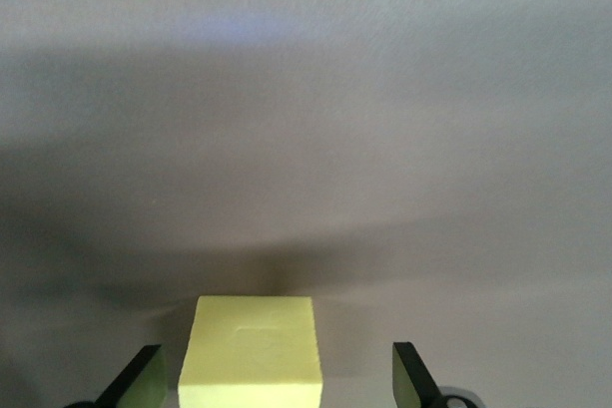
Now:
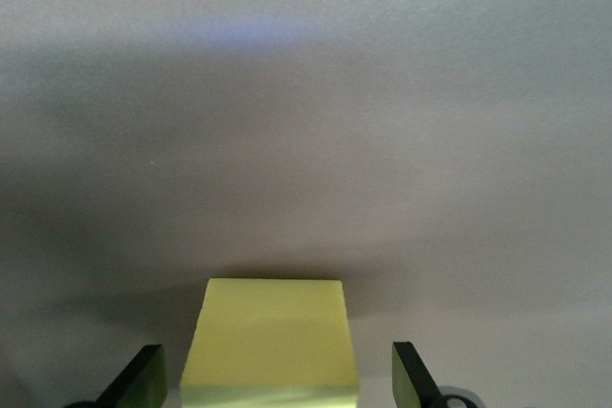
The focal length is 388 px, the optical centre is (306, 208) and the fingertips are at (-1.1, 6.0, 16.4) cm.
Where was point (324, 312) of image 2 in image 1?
[296, 323]
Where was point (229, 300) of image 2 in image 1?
[216, 314]
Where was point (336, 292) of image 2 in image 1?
[306, 306]
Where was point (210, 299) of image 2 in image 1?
[200, 313]
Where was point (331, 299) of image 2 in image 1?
[302, 312]
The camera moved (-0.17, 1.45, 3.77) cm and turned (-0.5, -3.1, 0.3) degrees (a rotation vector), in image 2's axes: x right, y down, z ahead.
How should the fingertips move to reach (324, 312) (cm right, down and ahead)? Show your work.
In image 1: (296, 323)
Lens distortion: small
Without the rotation = (296, 323) rotated by (0.5, 3.1, -0.3) degrees = (318, 319)
Shift in y = 319 - 312 = 7 px, too small to triangulate
Depth by eye ≈ 15.9 cm
Right of the camera = (x - centre x) · depth / focal length = (324 - 306) · 15.9 / 388 = 0.7 cm
Down from the camera = (y - centre y) · depth / focal length = (312 - 208) · 15.9 / 388 = 4.3 cm
From the fingertips = (right, down, depth) - fingertips = (0.7, 4.3, 15.9) - (-1.1, 6.0, 16.4) = (1.8, -1.7, -0.5) cm
Would closing now pinch that exact spot? maybe
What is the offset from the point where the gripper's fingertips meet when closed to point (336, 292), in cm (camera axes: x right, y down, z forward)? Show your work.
In image 1: (306, 306)
Lens distortion: small, but there's too little parallax to triangulate reliably
Depth by eye ≈ 17.1 cm
Right of the camera = (x - centre x) · depth / focal length = (336 - 306) · 17.1 / 388 = 1.3 cm
Down from the camera = (y - centre y) · depth / focal length = (292 - 208) · 17.1 / 388 = 3.7 cm
From the fingertips = (right, down, depth) - fingertips = (1.3, 3.7, 17.1) - (-1.1, 6.0, 16.4) = (2.4, -2.3, 0.7) cm
Would closing now pinch that exact spot? no
